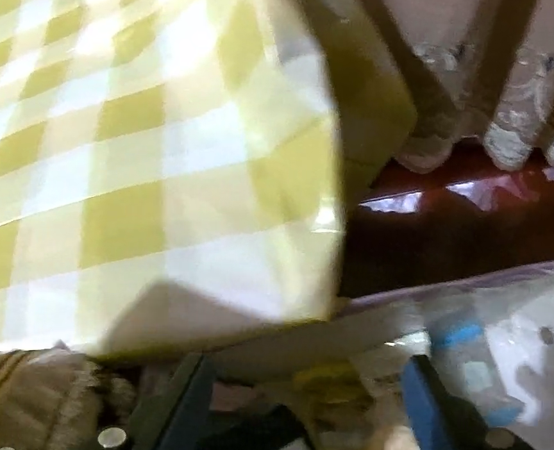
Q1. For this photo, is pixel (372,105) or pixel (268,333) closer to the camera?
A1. pixel (268,333)

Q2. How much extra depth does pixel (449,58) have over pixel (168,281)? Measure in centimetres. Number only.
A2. 44.3

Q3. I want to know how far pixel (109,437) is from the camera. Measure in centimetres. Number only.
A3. 7.3

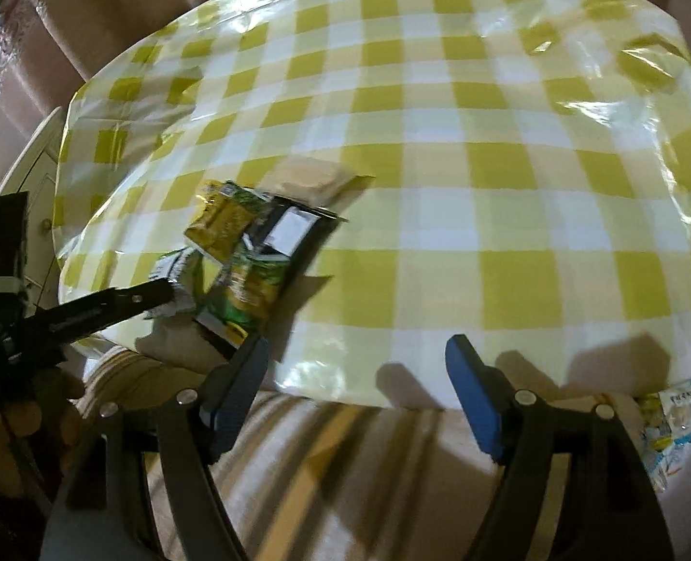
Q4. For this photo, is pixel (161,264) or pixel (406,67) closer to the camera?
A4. pixel (161,264)

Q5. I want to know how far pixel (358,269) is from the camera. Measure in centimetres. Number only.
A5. 20.2

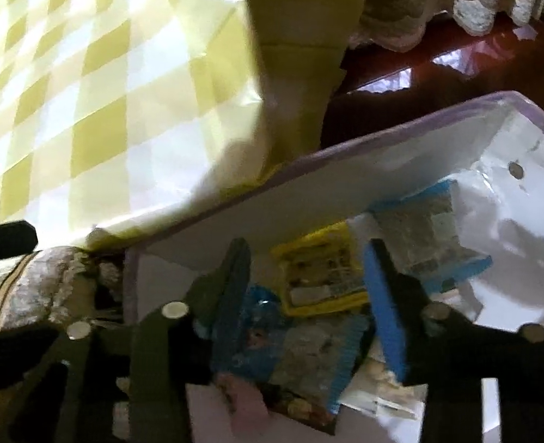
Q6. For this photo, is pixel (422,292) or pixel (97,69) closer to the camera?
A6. pixel (422,292)

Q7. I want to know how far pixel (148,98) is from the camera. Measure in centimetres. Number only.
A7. 21.9

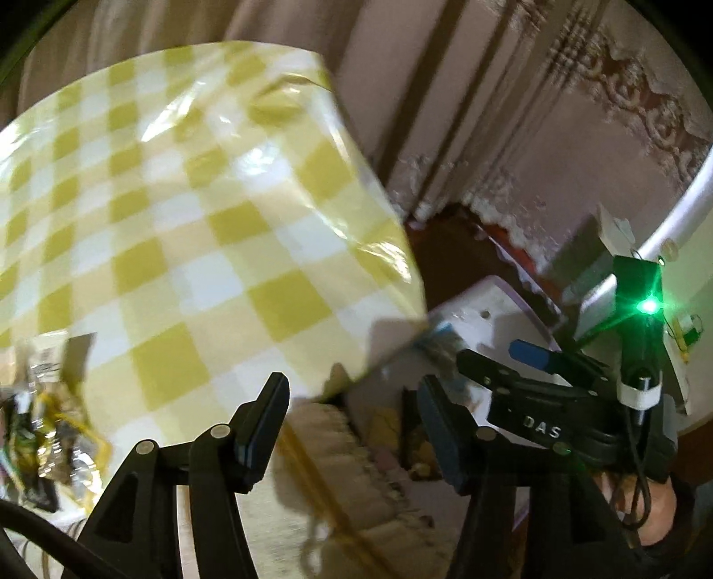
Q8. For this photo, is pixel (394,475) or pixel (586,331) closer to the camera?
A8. pixel (394,475)

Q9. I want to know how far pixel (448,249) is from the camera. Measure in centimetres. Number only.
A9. 143.0

